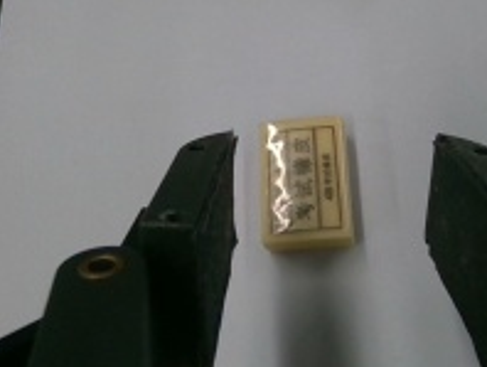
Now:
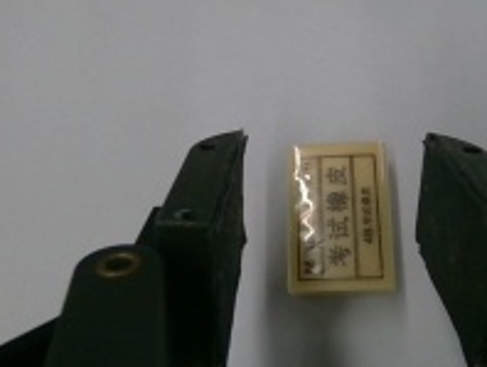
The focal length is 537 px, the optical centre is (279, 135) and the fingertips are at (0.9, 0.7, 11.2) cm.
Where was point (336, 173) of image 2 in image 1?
[301, 143]
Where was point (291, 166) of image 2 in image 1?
[264, 138]
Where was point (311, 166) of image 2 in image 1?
[280, 138]
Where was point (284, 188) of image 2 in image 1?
[259, 162]
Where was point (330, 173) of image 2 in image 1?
[296, 143]
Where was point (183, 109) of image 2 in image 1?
[171, 104]
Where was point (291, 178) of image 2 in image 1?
[264, 148]
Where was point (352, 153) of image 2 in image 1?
[315, 126]
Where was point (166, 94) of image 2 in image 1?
[156, 94]
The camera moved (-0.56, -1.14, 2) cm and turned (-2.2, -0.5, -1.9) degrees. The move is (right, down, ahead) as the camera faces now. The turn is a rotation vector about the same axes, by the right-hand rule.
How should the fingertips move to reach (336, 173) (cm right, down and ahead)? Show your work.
In image 1: (301, 143)
Lens distortion: small
Corrected for the turn = (301, 143) rotated by (2.2, 0.5, 1.9) degrees = (306, 123)
Parallax in y = 123 - 173 = -50 px
Pixels from centre = 123 - 135 = -12 px
Depth = (focal length × move down - pixels from centre × move ahead) / parallax = (537 × (-1.14) - (-12) × 2) / (-50) = (-612.18 - (-24)) / (-50) = -588.18 / (-50) = 11.8 cm
Right of the camera = (x - centre x) × depth / focal length = (336 - 279) × 11.8 / 537 = 1.3 cm
Down from the camera = (y - centre y) × depth / focal length = (173 - 135) × 11.8 / 537 = 0.8 cm
From the fingertips = (right, down, depth) - fingertips = (1.3, 0.8, 11.8) - (0.9, 0.7, 11.2) = (0.4, 0.1, 0.6) cm
Between the fingers? yes
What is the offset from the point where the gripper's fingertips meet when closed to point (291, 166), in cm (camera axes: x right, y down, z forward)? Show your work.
In image 1: (264, 138)
Lens distortion: small
Corrected for the turn = (264, 138) rotated by (2.2, 0.5, 1.9) degrees = (269, 117)
Parallax in y = 117 - 166 = -49 px
Pixels from centre = 117 - 135 = -18 px
Depth = (focal length × move down - pixels from centre × move ahead) / parallax = (537 × (-1.14) - (-18) × 2) / (-49) = (-612.18 - (-36)) / (-49) = -576.18 / (-49) = 11.8 cm
Right of the camera = (x - centre x) × depth / focal length = (291 - 279) × 11.8 / 537 = 0.3 cm
Down from the camera = (y - centre y) × depth / focal length = (166 - 135) × 11.8 / 537 = 0.7 cm
From the fingertips = (right, down, depth) - fingertips = (0.3, 0.7, 11.8) - (0.9, 0.7, 11.2) = (-0.6, 0.0, 0.6) cm
Between the fingers? maybe
